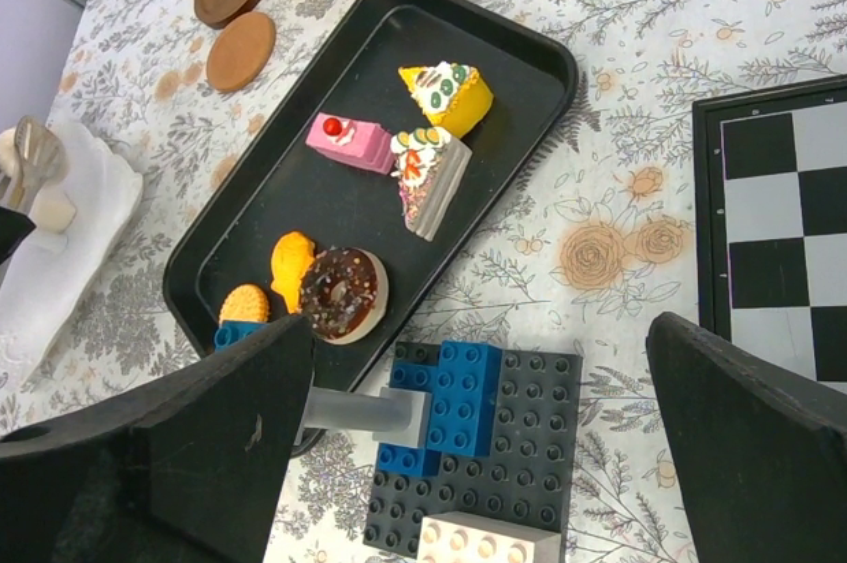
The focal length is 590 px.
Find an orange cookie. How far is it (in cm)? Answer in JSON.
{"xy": [245, 302], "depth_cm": 46.7}
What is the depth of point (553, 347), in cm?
35.5
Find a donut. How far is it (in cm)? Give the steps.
Pixel: (346, 280)
Endpoints: (344, 249), (344, 343)
Span in the image = 343 - 249 = 94 px
Actual span ~ 6.5 cm
Distance = focal length * actual span / span in the image = 590 * 6.5 / 94 = 40.8 cm
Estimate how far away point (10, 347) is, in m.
0.61
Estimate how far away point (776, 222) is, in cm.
30.0
